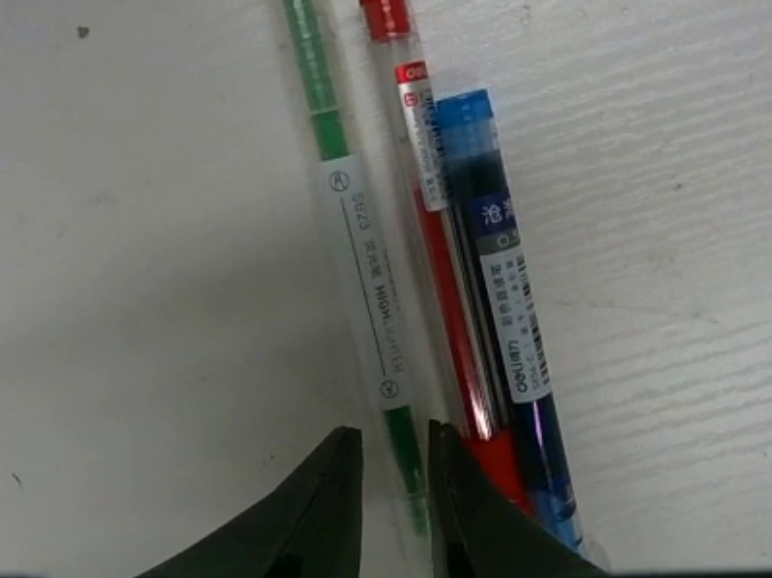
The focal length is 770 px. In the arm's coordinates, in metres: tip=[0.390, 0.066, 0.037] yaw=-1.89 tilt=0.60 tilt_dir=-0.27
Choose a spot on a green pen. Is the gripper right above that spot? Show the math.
Green pen: at (343, 192)
Going straight down, the gripper lands at: (396, 431)
Offset right in the picture ≈ -0.008 m
Offset up in the picture ≈ 0.048 m
Picture right, in the arm's axes = (cos(yaw), sin(yaw)) = (cos(-1.89), sin(-1.89)) = (-0.314, -0.949)
Picture up, in the arm's axes = (-sin(yaw), cos(yaw)) = (0.949, -0.314)
Move = offset right · picture right + offset up · picture up = -0.008 · (-0.314, -0.949) + 0.048 · (0.949, -0.314) = (0.048, -0.007) m
New position = tip + move = (0.390, 0.066) + (0.048, -0.007) = (0.438, 0.059) m
Length of the move = √(0.048² + (-0.007)²) = 0.049 m
Lined up (within 0.02 m)? 0.049 ≥ 0.02, so no
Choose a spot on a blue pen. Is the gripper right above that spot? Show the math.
Blue pen: at (467, 118)
Going straight down, the gripper lands at: (396, 431)
Offset right in the picture ≈ 0.014 m
Offset up in the picture ≈ 0.059 m
Picture right, in the arm's axes = (cos(yaw), sin(yaw)) = (cos(-1.89), sin(-1.89)) = (-0.314, -0.949)
Picture up, in the arm's axes = (-sin(yaw), cos(yaw)) = (0.949, -0.314)
Move = offset right · picture right + offset up · picture up = 0.014 · (-0.314, -0.949) + 0.059 · (0.949, -0.314) = (0.052, -0.032) m
New position = tip + move = (0.390, 0.066) + (0.052, -0.032) = (0.442, 0.034) m
Length of the move = √(0.052² + (-0.032)²) = 0.061 m
Lined up (within 0.02 m)? 0.061 ≥ 0.02, so no
